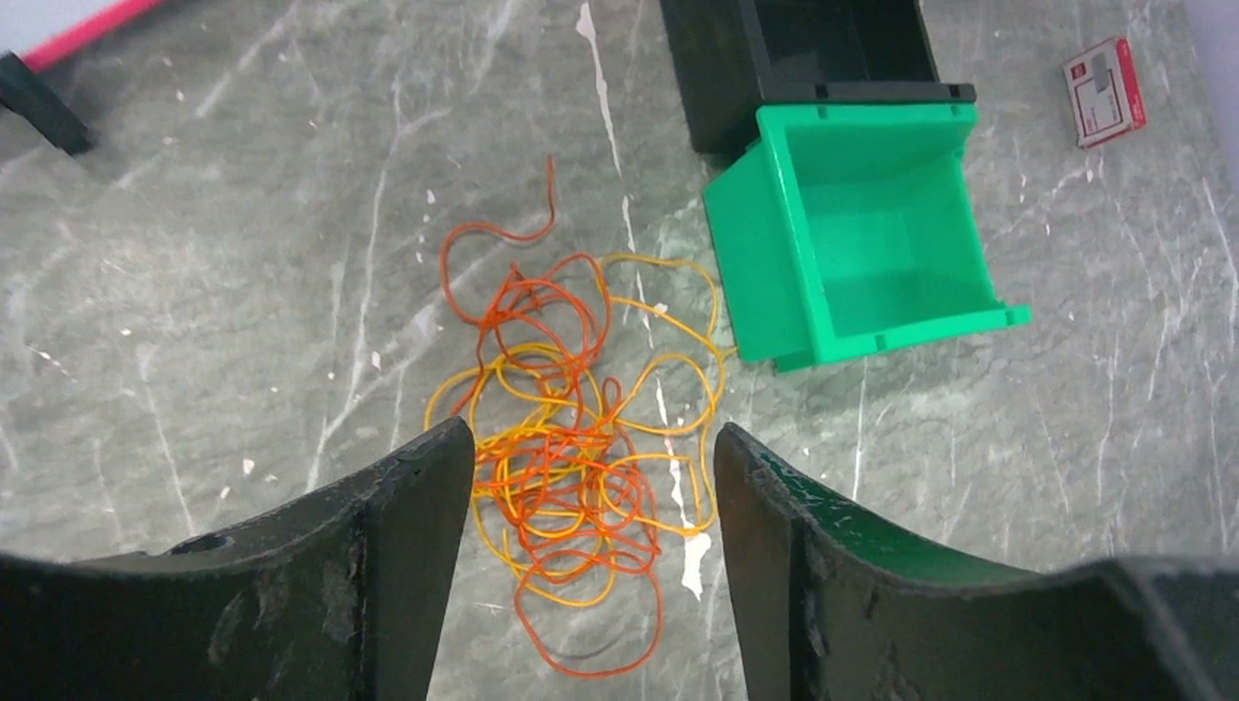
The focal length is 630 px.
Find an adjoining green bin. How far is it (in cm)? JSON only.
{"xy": [854, 270], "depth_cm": 39.0}
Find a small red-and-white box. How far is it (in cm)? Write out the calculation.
Position in the image: (1103, 86)
Opposite edges: (1094, 46), (1114, 138)
Apparent span = √((1114 - 1094)² + (138 - 46)²) = 94 px
Physical span ≈ 7.3 cm
Depth = focal length × physical span / apparent span = 630 × 7.3 / 94 = 48.9 cm
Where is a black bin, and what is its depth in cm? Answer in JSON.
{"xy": [763, 51], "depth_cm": 28.6}
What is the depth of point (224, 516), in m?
0.255
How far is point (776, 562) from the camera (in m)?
0.092
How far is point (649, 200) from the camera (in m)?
0.346
